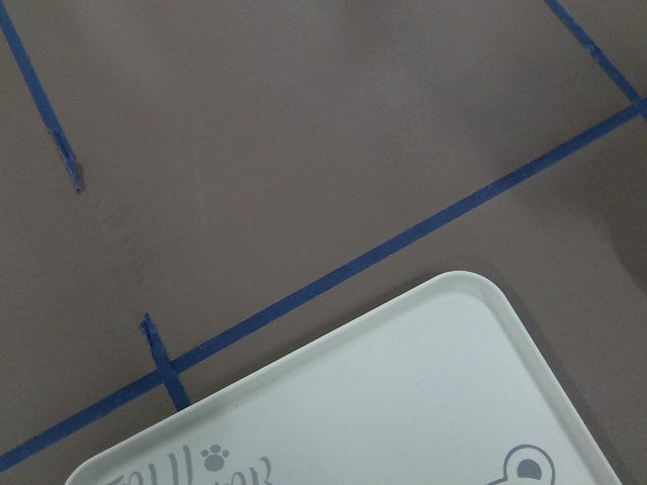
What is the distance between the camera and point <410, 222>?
33.6cm
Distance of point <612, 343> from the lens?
31.4cm
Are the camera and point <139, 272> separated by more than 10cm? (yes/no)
Yes
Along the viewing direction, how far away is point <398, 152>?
35.0cm
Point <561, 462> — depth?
29.2cm
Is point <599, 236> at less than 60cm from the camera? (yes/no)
Yes
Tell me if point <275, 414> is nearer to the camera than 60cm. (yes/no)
Yes
